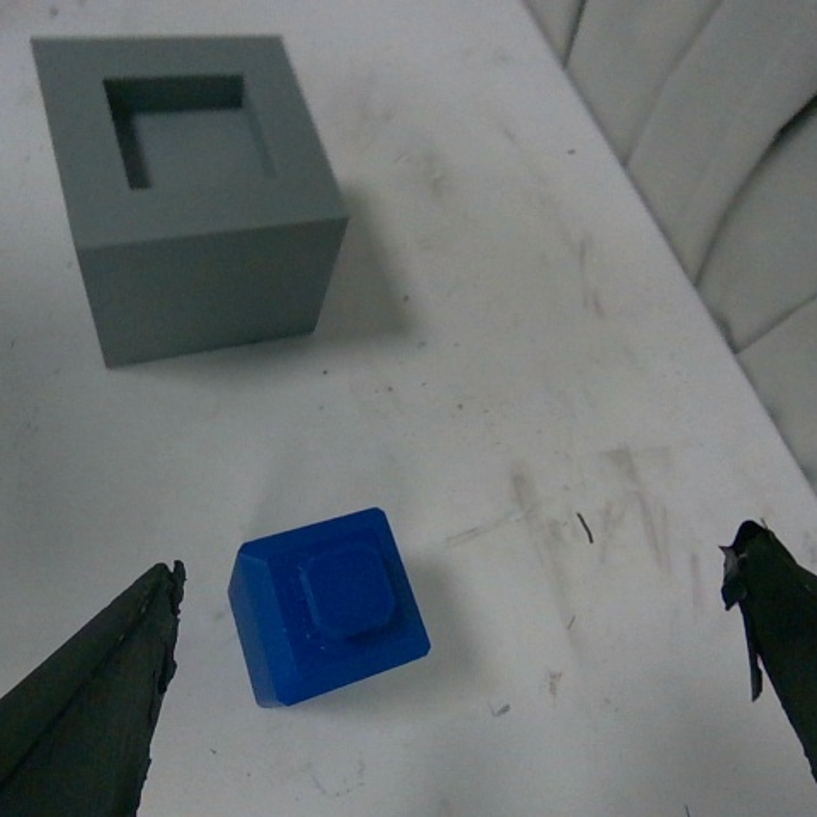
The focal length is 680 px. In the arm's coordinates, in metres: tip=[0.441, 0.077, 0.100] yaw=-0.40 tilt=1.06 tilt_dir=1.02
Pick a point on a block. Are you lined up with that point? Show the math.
Block: at (208, 213)
Going straight down, the gripper lands at: (309, 667)
Gap right in the picture: about -0.045 m
Gap up in the picture: about 0.136 m
Picture right, in the arm's axes = (cos(yaw), sin(yaw)) = (cos(-0.40), sin(-0.40)) = (0.921, -0.389)
Picture up, in the arm's axes = (-sin(yaw), cos(yaw)) = (0.389, 0.921)
Move = gap right * picture right + gap up * picture up = -0.045 * (0.921, -0.389) + 0.136 * (0.389, 0.921) = (0.011, 0.143) m
Target = tip + move = (0.441, 0.077) + (0.011, 0.143) = (0.452, 0.220) m
Length of the move = sqrt(0.011^2 + 0.143^2) = 0.143 m
Lined up (within 0.02 m)? 0.143 >= 0.02, so no
